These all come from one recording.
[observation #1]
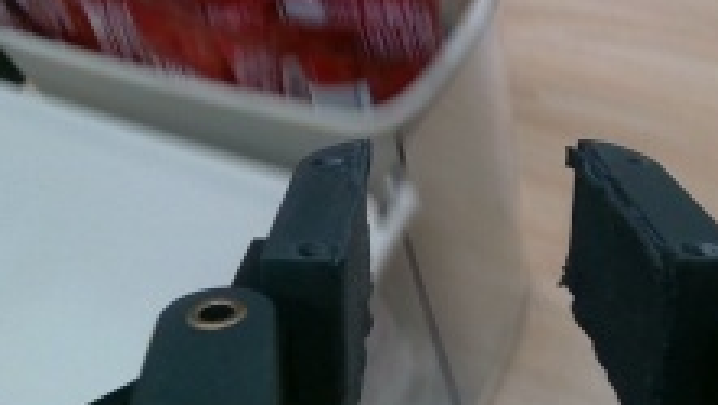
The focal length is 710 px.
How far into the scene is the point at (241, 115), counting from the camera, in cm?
~14.9 cm
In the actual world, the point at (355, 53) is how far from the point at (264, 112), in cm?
~2.2 cm
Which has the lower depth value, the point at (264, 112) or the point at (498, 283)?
the point at (264, 112)
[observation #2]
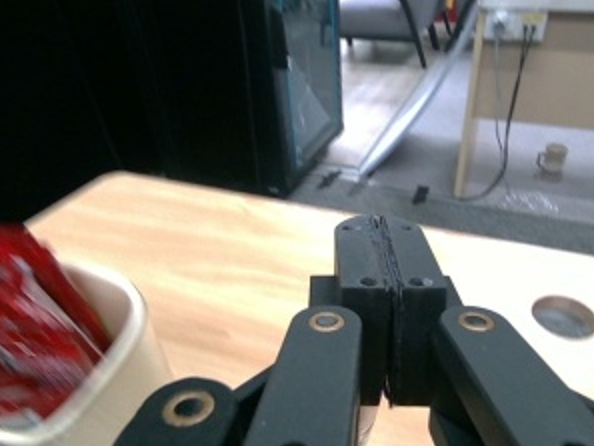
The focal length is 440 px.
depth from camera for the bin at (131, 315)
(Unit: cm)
~18.5 cm
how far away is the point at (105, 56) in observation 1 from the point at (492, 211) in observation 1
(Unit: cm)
~10.8 cm
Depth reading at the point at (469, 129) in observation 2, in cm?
~151.2 cm
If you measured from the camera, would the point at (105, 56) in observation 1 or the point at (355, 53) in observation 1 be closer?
the point at (355, 53) in observation 1
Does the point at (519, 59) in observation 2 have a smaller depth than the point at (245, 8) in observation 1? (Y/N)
N
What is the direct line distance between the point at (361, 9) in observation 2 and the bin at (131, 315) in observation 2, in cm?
~334.7 cm
